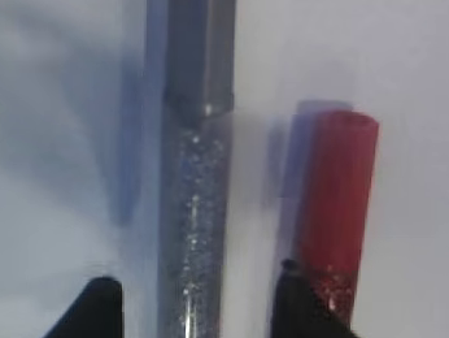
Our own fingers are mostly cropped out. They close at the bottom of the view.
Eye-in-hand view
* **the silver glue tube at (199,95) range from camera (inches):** 4.9
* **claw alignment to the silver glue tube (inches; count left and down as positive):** (+0.0, -1.5)
